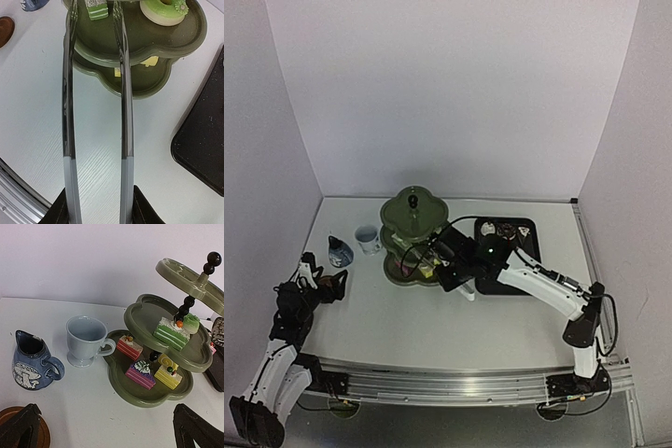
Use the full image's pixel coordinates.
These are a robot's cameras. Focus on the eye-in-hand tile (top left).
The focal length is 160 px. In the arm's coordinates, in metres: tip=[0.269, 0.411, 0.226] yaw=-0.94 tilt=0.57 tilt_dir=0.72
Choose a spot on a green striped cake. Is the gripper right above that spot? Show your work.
Green striped cake: at (96, 8)
Where the gripper would land: (108, 150)
Offset right in the image ≈ -0.008 m
Offset up in the image ≈ 0.201 m
Image right, in the arm's axes = (cos(yaw), sin(yaw)) = (cos(-0.94), sin(-0.94)) = (0.590, -0.808)
Image up, in the arm's axes = (-sin(yaw), cos(yaw)) = (0.808, 0.590)
Move = offset right · image right + offset up · image up = -0.008 · (0.590, -0.808) + 0.201 · (0.808, 0.590) = (0.158, 0.125) m
Target = tip + move = (0.269, 0.411) + (0.158, 0.125) = (0.427, 0.536) m
Distance to move = √(0.158² + 0.125²) = 0.201 m
Lined up (within 0.02 m)? 0.201 ≥ 0.02, so no
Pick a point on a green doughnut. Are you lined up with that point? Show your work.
Green doughnut: at (164, 10)
Where the gripper would land: (108, 150)
Offset right in the image ≈ 0.081 m
Offset up in the image ≈ 0.189 m
Image right, in the arm's axes = (cos(yaw), sin(yaw)) = (cos(-0.94), sin(-0.94)) = (0.590, -0.808)
Image up, in the arm's axes = (-sin(yaw), cos(yaw)) = (0.808, 0.590)
Move = offset right · image right + offset up · image up = 0.081 · (0.590, -0.808) + 0.189 · (0.808, 0.590) = (0.201, 0.046) m
Target = tip + move = (0.269, 0.411) + (0.201, 0.046) = (0.470, 0.457) m
Distance to move = √(0.201² + 0.046²) = 0.206 m
Lined up (within 0.02 m)? 0.206 ≥ 0.02, so no
